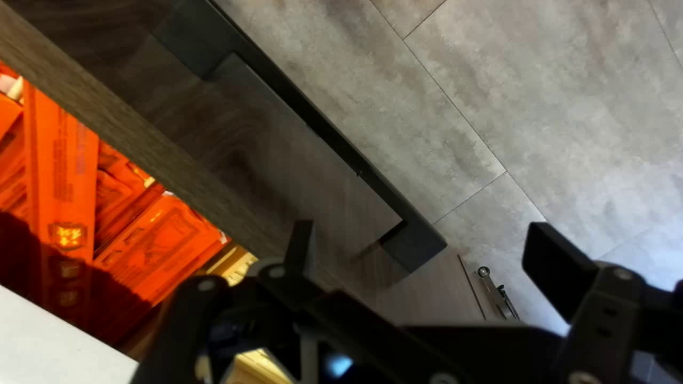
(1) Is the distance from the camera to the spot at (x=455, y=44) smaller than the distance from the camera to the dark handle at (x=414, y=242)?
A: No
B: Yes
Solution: A: No
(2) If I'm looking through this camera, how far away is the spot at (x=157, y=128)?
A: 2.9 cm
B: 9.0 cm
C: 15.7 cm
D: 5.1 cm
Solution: C: 15.7 cm
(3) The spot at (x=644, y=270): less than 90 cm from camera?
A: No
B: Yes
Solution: A: No
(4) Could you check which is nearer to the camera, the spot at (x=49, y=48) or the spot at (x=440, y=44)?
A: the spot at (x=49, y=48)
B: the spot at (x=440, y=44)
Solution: A: the spot at (x=49, y=48)
